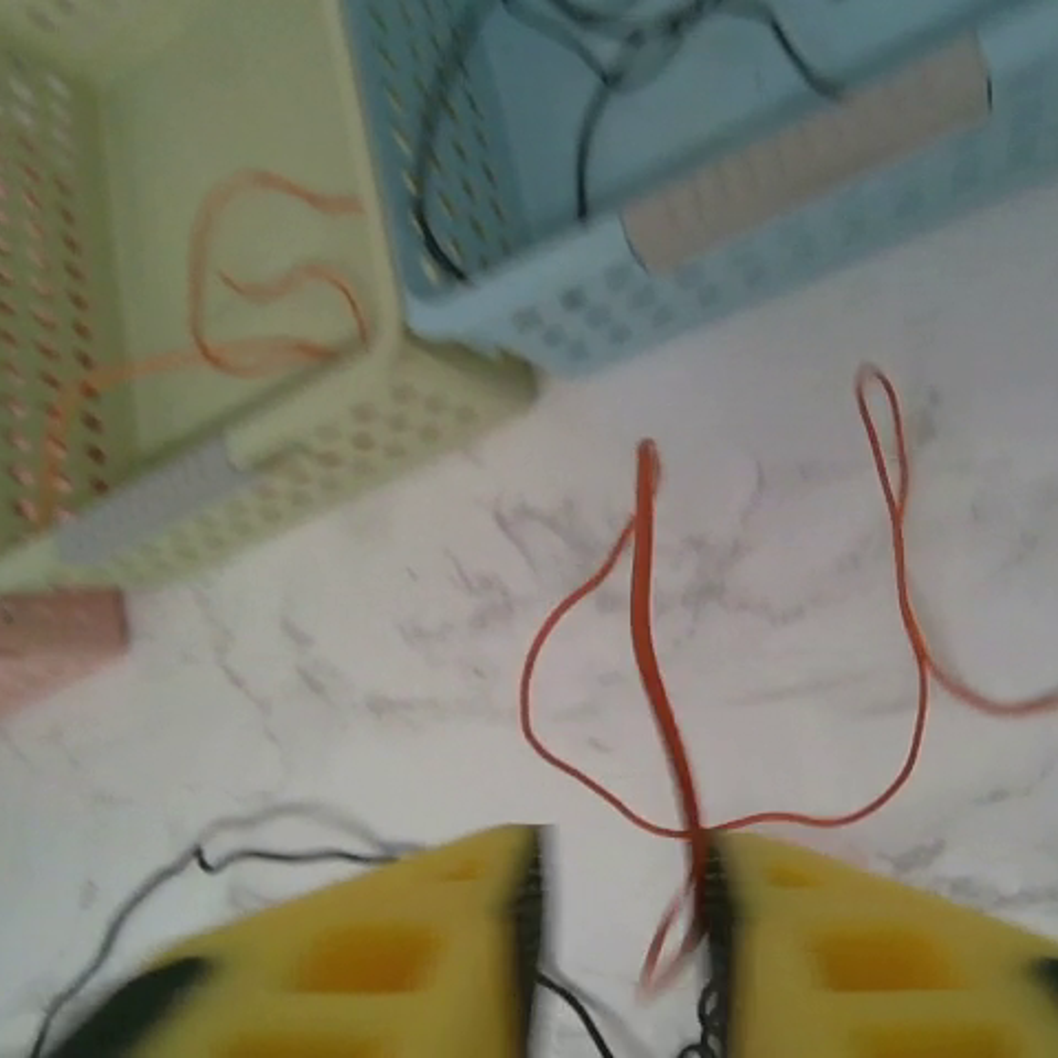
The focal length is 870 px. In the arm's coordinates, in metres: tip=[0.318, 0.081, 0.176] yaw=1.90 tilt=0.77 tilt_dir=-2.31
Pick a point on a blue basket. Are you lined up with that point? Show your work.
Blue basket: pixel (737, 186)
Where the gripper would land if it went straight down: (625, 866)
Error right in the image ~ -0.008 m (measured in the arm's xy plane; from this camera angle, the point appears right of the landing spot)
Error up in the image ~ 0.128 m
Image right, in the arm's axes = (cos(yaw), sin(yaw)) = (cos(1.90), sin(1.90)) = (-0.323, 0.946)
Image up, in the arm's axes = (-sin(yaw), cos(yaw)) = (-0.946, -0.323)
Move = error right * image right + error up * image up = -0.008 * (-0.323, 0.946) + 0.128 * (-0.946, -0.323) = (-0.119, -0.049) m
Target = tip + move = (0.318, 0.081) + (-0.119, -0.049) = (0.199, 0.032) m
Length of the move = sqrt((-0.119)**2 + (-0.049)**2) = 0.129 m
Lined up (within 0.02 m)? 0.129 >= 0.02, so no
